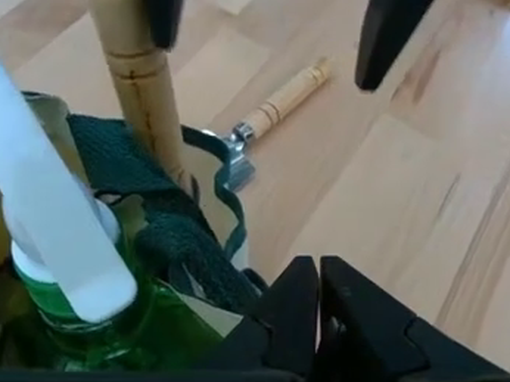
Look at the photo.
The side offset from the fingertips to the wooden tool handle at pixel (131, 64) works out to 4.5 centimeters left.
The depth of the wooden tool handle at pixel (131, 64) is 12.1 centimeters.
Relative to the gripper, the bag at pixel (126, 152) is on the left.
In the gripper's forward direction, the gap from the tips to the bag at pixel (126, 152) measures 3.9 centimeters.
